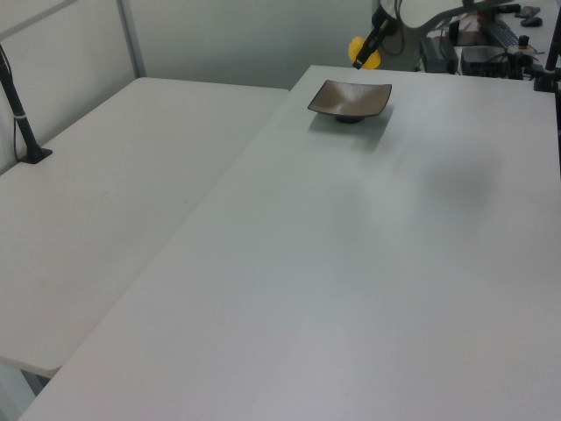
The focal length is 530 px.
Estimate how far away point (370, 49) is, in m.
1.29
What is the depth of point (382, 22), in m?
1.26
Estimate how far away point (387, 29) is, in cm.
126.9
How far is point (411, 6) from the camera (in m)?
1.08
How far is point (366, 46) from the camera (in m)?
1.29
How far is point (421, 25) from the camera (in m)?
1.09
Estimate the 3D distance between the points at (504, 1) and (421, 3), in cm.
16.0
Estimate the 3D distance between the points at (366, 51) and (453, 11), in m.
0.29
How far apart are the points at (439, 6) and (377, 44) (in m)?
0.28
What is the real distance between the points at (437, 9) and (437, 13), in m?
0.008
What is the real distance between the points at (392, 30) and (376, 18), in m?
0.05
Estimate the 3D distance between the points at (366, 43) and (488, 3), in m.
0.34
